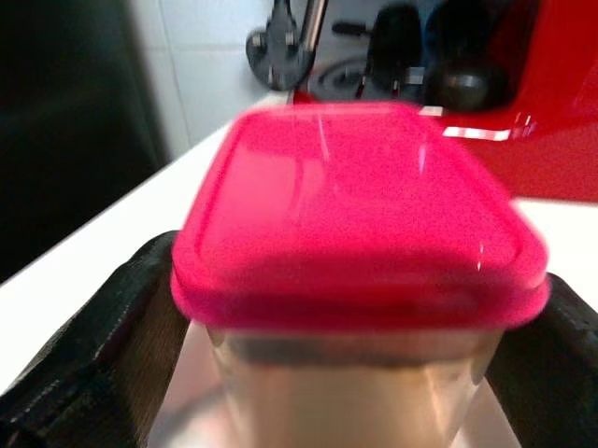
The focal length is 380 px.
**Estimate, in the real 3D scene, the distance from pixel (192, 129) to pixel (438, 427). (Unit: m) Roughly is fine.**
0.49 m

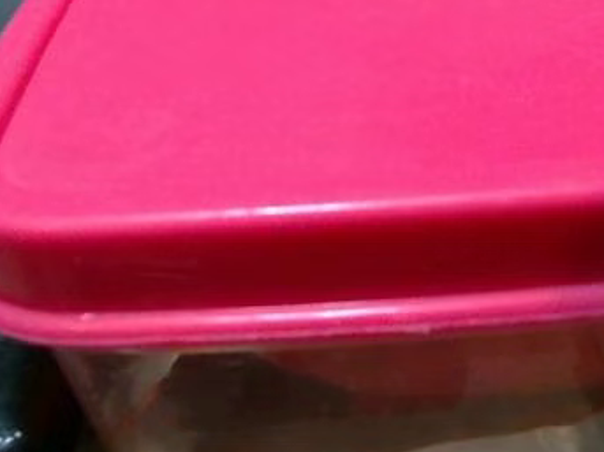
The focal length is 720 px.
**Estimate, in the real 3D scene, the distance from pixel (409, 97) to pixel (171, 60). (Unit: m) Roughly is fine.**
0.02 m

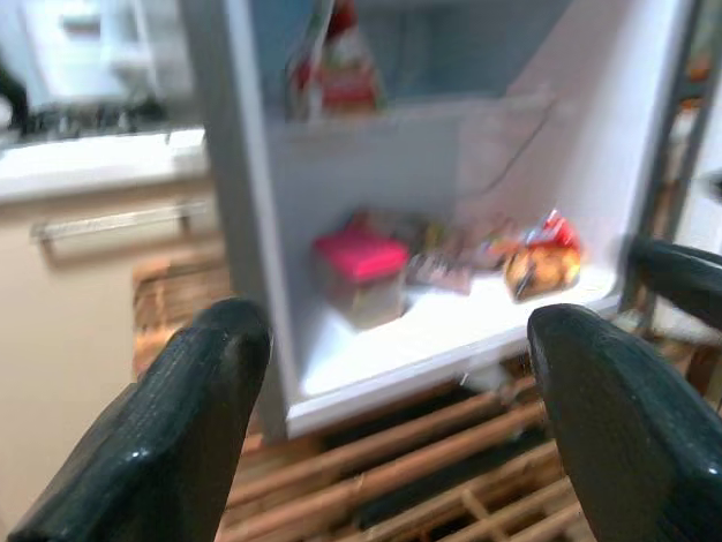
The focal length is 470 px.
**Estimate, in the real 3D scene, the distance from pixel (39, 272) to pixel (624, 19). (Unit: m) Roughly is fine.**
0.71 m

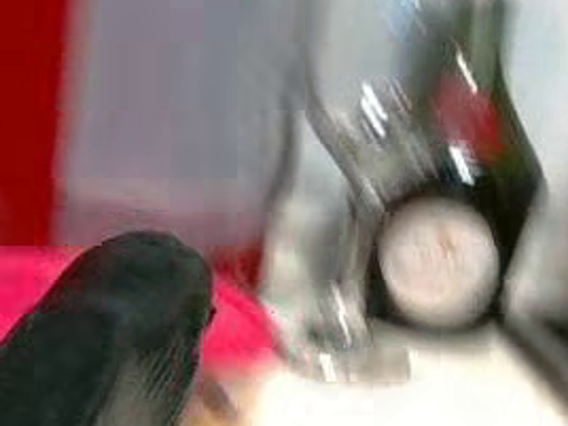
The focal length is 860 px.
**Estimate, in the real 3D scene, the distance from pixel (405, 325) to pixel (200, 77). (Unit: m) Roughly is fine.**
0.19 m

